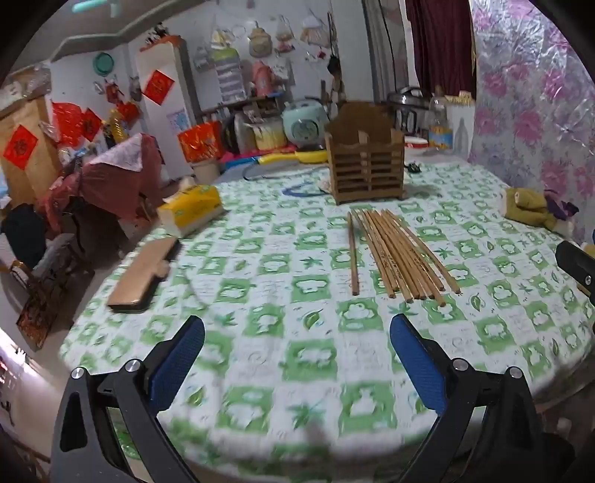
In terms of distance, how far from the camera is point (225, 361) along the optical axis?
186 mm

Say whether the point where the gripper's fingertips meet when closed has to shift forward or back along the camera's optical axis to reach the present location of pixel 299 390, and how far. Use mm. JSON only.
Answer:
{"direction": "forward", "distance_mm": 28}

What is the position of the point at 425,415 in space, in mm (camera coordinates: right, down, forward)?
(94, 121, 118)

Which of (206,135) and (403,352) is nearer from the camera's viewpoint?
(403,352)

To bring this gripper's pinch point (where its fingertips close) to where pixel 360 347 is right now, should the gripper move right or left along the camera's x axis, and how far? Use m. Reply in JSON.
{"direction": "right", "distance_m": 0.055}

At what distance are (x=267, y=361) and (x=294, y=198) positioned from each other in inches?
14.31

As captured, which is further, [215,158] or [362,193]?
[215,158]

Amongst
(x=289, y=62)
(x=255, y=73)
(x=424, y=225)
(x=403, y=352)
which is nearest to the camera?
(x=403, y=352)

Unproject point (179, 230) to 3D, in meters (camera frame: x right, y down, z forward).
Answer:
(-0.228, -0.043, 0.393)

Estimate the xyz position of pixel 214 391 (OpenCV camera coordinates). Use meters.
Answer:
(-0.072, 0.118, 0.161)

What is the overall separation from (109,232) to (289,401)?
6.434ft

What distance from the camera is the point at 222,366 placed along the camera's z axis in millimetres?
181

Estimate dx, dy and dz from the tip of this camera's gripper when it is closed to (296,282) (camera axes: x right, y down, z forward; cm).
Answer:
(-0.2, 0.1, 13.9)

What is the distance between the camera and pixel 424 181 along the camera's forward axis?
0.49 meters

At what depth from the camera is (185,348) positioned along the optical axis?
0.286ft

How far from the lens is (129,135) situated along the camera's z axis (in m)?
1.29

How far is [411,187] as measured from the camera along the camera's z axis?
0.46m

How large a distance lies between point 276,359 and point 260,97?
2203 mm

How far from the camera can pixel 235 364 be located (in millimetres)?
183

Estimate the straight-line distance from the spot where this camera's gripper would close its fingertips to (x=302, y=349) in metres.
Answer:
0.08

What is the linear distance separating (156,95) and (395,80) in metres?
2.56

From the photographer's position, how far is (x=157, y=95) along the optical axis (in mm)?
1663

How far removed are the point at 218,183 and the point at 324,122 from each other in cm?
53.7

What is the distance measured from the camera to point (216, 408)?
5.82 inches

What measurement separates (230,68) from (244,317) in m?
2.31

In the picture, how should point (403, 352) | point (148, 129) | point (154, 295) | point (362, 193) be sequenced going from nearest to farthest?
point (403, 352), point (154, 295), point (362, 193), point (148, 129)

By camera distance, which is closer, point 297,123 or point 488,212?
point 488,212
